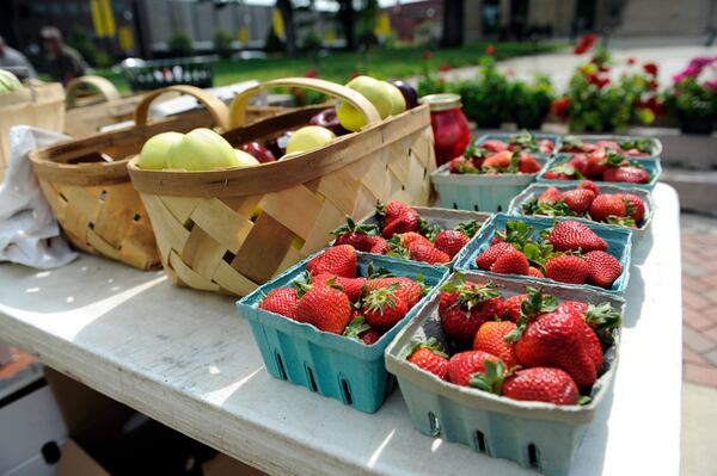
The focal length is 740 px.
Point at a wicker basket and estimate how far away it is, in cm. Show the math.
Position in the image: (282, 195)
Opposite edges: (158, 245), (430, 133)
Size in the image = √((430 − 158)² + (245 − 133)²) = 294 px
Real size ≈ 28.3 cm
Distance = focal length × real size / size in the image = 740 × 28.3 / 294 = 71.2 cm
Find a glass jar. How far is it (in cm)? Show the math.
Position in the image: (447, 125)
Opposite edges: (441, 94), (453, 156)
Size in the image = √((453 − 441)² + (156 − 94)²) = 63 px
Real size ≈ 8.8 cm
Distance = focal length × real size / size in the image = 740 × 8.8 / 63 = 103.4 cm
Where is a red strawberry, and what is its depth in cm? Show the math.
Position in the image: (558, 346)
Opposite edges: (526, 327), (596, 370)
Size in the image = √((596 − 526)² + (370 − 327)²) = 82 px
Real size ≈ 5.7 cm
Distance = focal length × real size / size in the image = 740 × 5.7 / 82 = 51.4 cm
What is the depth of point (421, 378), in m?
0.513
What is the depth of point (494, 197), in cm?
88.0
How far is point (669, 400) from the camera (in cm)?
57.2
